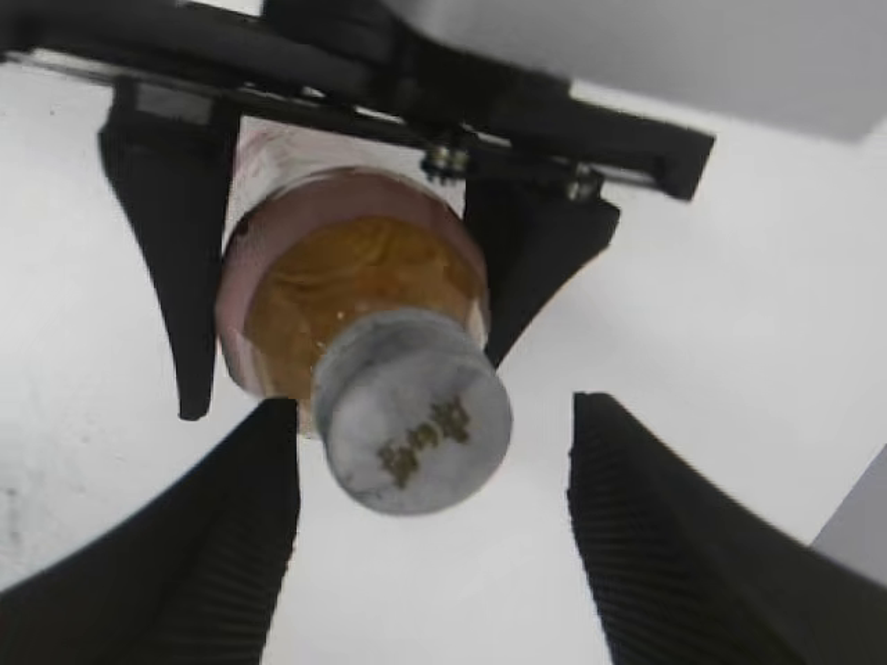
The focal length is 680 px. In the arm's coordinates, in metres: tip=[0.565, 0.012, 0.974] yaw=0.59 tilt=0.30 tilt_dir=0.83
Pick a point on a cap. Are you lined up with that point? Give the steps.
Cap: at (412, 417)
Spot straight below the gripper: (302, 213)
Gap right in the image ≈ -0.010 m (as if seen from straight overhead; perspective puts the point's pixel right of the landing spot)
Gap up in the image ≈ 0.020 m (as if seen from straight overhead; perspective puts the point's pixel below the landing spot)
Image right, in the arm's axes = (cos(yaw), sin(yaw)) = (cos(0.59), sin(0.59)) = (0.831, 0.556)
Image up, in the arm's axes = (-sin(yaw), cos(yaw)) = (-0.556, 0.831)
Move = gap right × image right + gap up × image up = -0.010 × (0.831, 0.556) + 0.020 × (-0.556, 0.831) = (-0.019, 0.011) m
Target = tip + move = (0.565, 0.012) + (-0.019, 0.011) = (0.546, 0.023) m
Distance to move = √((-0.019)² + 0.011²) = 0.022 m
Lined up (within 0.02 m)? 0.022 ≥ 0.02, so no
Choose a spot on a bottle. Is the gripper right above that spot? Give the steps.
Bottle: at (348, 276)
Spot straight below the gripper: (302, 213)
Gap right in the image ≈ -0.013 m (as if seen from straight overhead; perspective puts the point's pixel right of the landing spot)
Gap up in the image ≈ 0.029 m (as if seen from straight overhead; perspective puts the point's pixel below the landing spot)
Image right, in the arm's axes = (cos(yaw), sin(yaw)) = (cos(0.59), sin(0.59)) = (0.831, 0.556)
Image up, in the arm's axes = (-sin(yaw), cos(yaw)) = (-0.556, 0.831)
Move = gap right × image right + gap up × image up = -0.013 × (0.831, 0.556) + 0.029 × (-0.556, 0.831) = (-0.027, 0.017) m
Target = tip + move = (0.565, 0.012) + (-0.027, 0.017) = (0.538, 0.029) m
Distance to move = √((-0.027)² + 0.017²) = 0.032 m
Lined up (within 0.02 m)? 0.032 ≥ 0.02, so no
